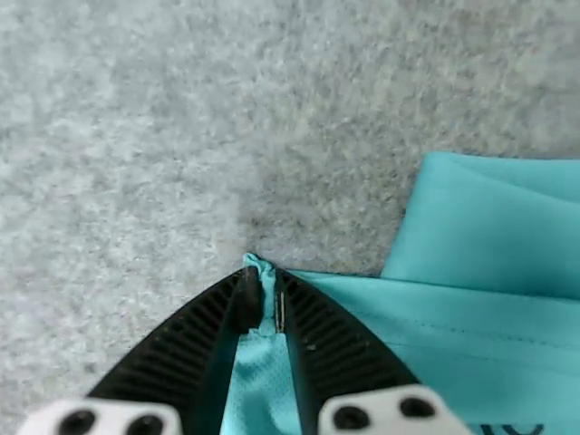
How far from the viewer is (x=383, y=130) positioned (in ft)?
0.38

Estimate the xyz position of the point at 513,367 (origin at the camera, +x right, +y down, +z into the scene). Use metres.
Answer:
(0.069, 0.046, 0.122)

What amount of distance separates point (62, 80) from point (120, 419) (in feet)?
0.29

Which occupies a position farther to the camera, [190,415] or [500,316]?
[500,316]

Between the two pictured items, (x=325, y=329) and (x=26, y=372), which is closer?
(x=325, y=329)

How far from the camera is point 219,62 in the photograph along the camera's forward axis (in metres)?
0.11

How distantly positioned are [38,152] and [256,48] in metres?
0.07

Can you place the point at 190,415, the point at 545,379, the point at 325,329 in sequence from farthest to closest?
the point at 545,379
the point at 325,329
the point at 190,415

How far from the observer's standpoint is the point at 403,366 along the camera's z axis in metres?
0.09

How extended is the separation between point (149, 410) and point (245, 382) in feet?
0.19

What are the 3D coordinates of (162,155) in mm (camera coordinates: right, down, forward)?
(-33, -17, 118)

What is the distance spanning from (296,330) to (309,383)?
0.02m

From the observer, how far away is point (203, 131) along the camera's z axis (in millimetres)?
116

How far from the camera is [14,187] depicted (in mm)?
121

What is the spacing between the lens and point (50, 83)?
0.372 feet

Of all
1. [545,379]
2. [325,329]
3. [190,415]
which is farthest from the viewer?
[545,379]

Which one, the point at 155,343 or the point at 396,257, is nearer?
the point at 155,343

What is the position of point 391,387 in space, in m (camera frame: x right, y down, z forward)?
(0.022, 0.035, 0.082)

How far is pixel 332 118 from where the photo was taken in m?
0.11

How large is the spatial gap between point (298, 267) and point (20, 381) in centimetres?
10.1

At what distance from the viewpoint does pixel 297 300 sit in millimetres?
113

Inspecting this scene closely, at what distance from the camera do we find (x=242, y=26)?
0.357 feet

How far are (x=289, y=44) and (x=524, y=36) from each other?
6.1 cm
